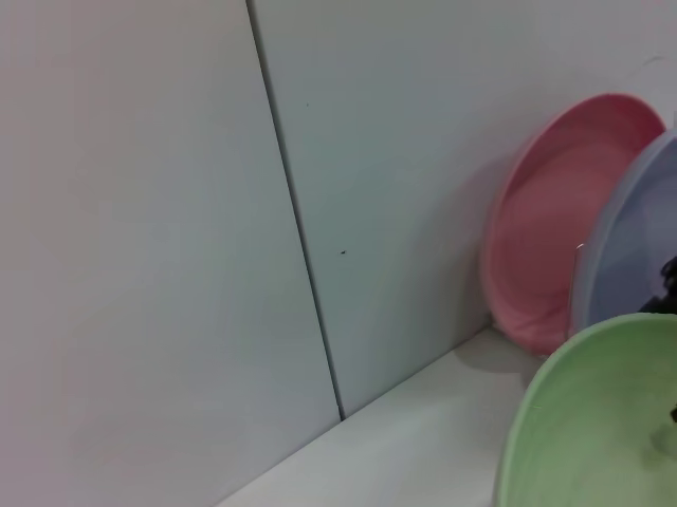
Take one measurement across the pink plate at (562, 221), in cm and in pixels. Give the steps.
Actual span ≈ 18.3 cm
Opposite edges: (502, 330), (614, 94)
Apparent span = √((614 − 502)² + (330 − 94)²) = 261 px
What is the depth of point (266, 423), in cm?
44.6
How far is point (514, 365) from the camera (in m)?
0.511
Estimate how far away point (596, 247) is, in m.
0.396
